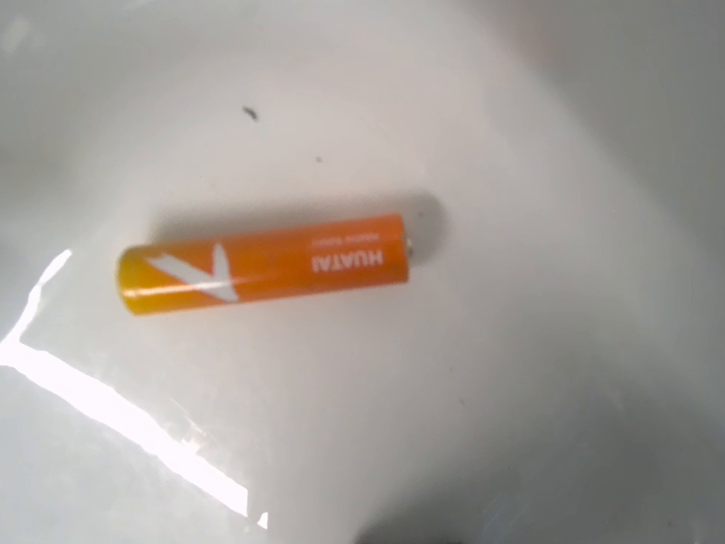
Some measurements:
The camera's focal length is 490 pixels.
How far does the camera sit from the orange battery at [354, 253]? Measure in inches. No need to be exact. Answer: 3 inches
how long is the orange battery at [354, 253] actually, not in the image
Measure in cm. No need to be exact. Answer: 4 centimetres
